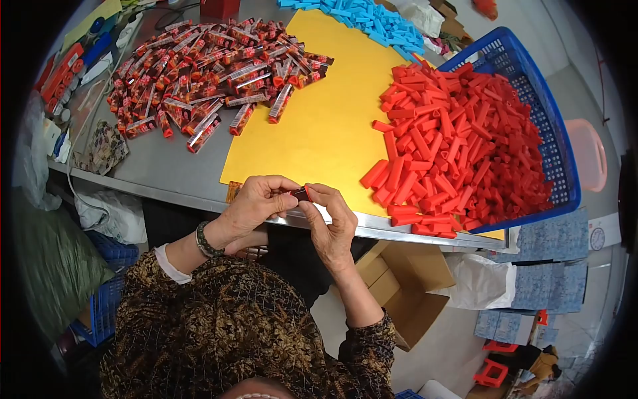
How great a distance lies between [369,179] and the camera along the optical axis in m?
0.440

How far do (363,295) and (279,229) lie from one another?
346mm

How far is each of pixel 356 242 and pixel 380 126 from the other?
0.339m

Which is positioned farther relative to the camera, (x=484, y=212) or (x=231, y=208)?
(x=484, y=212)

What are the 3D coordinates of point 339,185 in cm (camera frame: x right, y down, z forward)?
(3.2, -3.4, 41.8)

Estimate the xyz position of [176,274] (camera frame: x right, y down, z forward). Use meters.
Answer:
(-0.212, 0.105, 0.226)

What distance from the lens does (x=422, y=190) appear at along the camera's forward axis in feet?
1.437

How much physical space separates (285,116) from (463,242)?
591 millimetres

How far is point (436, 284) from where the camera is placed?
0.849 meters

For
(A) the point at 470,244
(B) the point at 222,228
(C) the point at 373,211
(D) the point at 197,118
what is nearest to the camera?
(B) the point at 222,228

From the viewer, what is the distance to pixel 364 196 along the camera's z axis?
435mm

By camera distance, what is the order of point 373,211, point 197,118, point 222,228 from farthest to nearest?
point 373,211
point 197,118
point 222,228

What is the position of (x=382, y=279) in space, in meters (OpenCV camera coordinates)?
(0.327, 0.429, 1.053)

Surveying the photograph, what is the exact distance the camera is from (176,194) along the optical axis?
0.295 metres

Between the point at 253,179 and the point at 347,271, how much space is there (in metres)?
0.191

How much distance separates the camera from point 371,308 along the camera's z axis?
30.6cm

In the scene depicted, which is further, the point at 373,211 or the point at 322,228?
the point at 373,211

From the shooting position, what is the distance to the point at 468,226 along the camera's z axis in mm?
470

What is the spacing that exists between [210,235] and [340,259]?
18.3 cm

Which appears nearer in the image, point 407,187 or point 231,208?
point 231,208

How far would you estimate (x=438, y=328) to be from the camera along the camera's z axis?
3.587ft

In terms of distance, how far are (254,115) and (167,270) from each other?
1.091 feet

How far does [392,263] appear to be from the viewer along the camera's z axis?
104.0cm
